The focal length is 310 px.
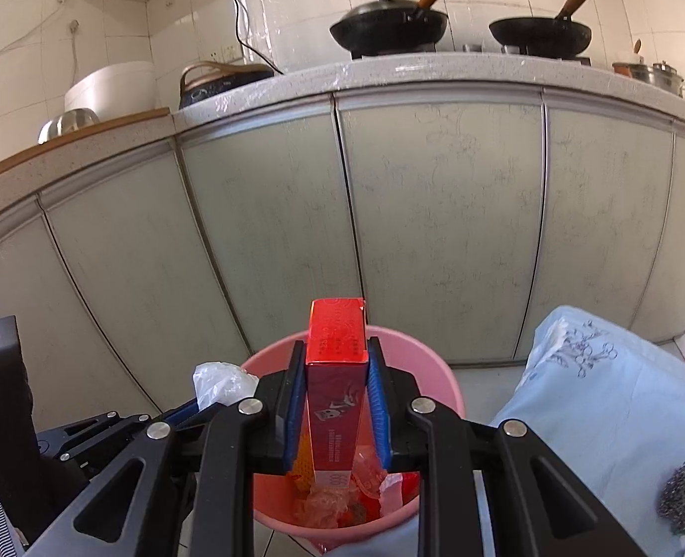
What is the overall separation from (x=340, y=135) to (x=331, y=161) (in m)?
0.055

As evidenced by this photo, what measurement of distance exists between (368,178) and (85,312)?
0.573 m

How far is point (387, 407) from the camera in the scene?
0.082 meters

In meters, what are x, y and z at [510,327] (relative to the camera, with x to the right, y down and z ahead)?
(0.418, 0.124, 0.674)

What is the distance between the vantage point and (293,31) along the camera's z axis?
844 millimetres

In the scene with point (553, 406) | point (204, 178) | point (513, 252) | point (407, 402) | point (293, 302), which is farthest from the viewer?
point (293, 302)

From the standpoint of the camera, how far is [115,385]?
1.398 ft

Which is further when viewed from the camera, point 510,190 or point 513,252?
point 513,252

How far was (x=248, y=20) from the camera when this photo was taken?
0.828 m

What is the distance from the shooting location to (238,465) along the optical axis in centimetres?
5.6

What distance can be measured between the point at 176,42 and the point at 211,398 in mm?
1466

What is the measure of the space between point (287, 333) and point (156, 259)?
414 millimetres

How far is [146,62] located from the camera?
0.579 m

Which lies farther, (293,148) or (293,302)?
(293,302)

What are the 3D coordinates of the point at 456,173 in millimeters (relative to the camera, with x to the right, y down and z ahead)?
(212, -192, 516)

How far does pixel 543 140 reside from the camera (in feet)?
1.427

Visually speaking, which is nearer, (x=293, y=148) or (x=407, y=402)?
(x=407, y=402)

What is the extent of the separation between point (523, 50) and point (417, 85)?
0.416 m

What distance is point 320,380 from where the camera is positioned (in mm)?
113

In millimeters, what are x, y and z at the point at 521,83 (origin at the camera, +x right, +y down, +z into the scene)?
(320, -339, 391)

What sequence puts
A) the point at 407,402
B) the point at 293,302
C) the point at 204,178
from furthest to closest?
1. the point at 293,302
2. the point at 204,178
3. the point at 407,402

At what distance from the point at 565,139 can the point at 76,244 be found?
34.96 inches

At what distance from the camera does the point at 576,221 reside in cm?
49.6
